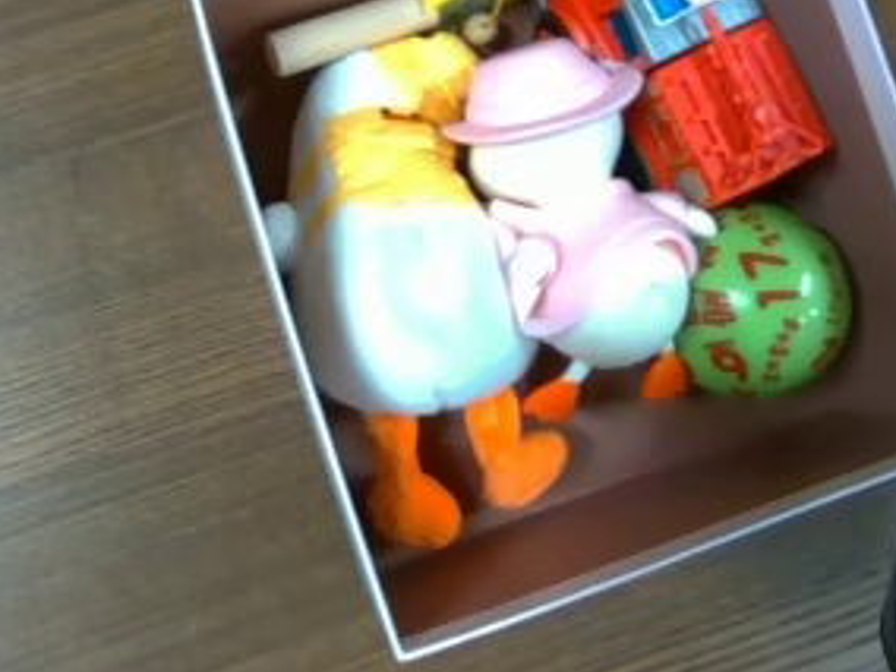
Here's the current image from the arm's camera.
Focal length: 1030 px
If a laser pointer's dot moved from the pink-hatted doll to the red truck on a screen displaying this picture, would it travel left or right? Right
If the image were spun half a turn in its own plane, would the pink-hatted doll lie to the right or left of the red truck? Right
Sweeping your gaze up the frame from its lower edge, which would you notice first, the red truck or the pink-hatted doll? The pink-hatted doll
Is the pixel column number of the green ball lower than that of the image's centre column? No
